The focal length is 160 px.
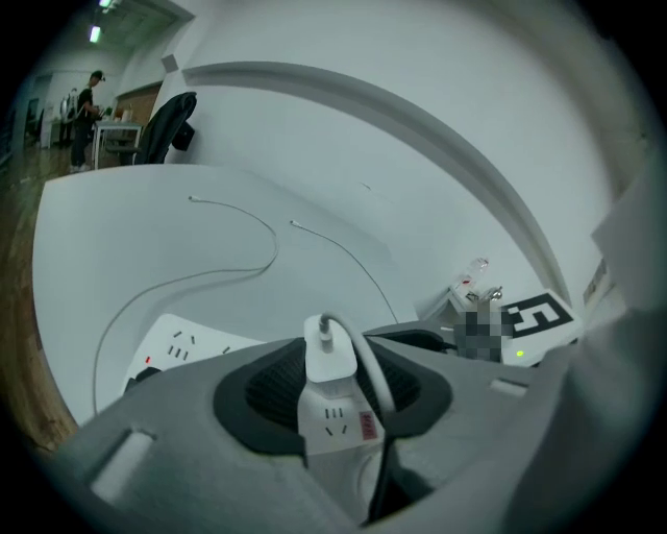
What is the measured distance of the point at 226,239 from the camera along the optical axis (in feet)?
0.856

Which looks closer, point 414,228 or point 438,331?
point 438,331

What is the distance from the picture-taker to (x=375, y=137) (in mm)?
774

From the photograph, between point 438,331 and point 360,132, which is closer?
point 438,331

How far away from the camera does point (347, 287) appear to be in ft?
1.084

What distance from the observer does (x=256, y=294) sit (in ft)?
0.668

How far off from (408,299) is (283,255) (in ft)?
1.169

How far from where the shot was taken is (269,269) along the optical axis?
10.11 inches

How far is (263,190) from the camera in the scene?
63.9 cm

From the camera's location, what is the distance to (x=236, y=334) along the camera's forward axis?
0.479ft

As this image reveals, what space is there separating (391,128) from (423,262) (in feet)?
2.876

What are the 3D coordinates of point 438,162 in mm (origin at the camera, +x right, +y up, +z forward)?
(634, 609, 737)

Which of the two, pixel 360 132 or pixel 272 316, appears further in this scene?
pixel 360 132

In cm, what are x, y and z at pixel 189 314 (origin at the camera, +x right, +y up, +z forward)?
(-15.5, -5.5, 13.1)

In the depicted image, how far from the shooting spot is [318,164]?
0.913 metres

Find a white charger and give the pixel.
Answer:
(331, 350)

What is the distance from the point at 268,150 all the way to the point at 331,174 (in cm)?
52.3

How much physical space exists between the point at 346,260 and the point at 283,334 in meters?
0.299
